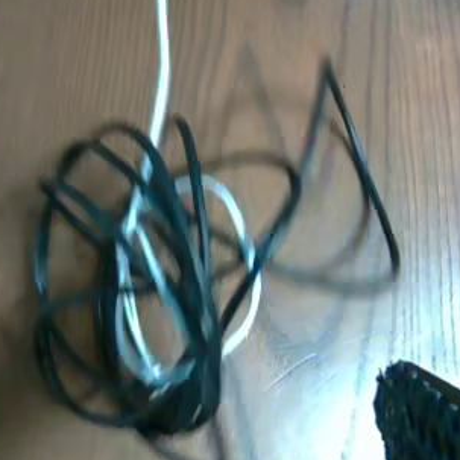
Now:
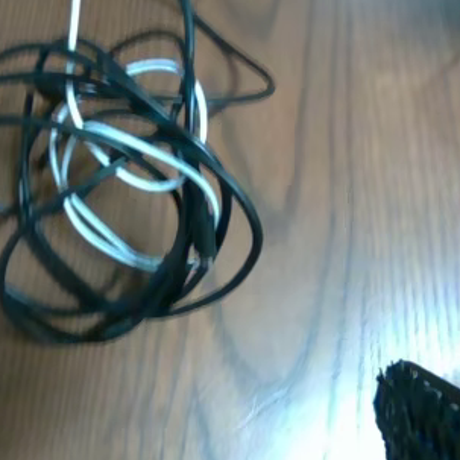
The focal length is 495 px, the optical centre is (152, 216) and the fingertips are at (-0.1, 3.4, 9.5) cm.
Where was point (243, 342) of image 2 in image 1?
[274, 305]
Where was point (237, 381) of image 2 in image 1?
[268, 341]
